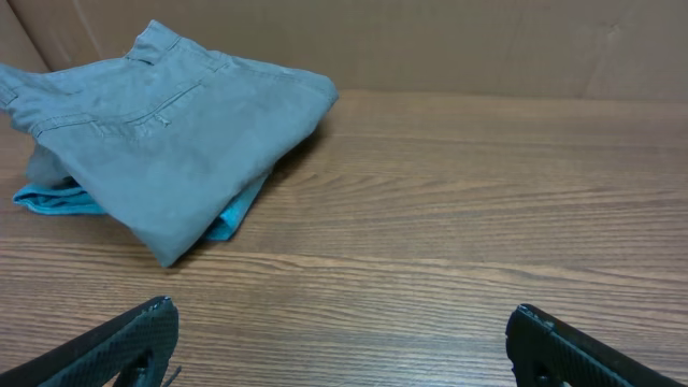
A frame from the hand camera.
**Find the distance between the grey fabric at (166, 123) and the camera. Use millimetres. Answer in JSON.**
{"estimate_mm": 339}

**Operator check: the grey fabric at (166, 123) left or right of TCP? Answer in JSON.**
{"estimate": "left"}

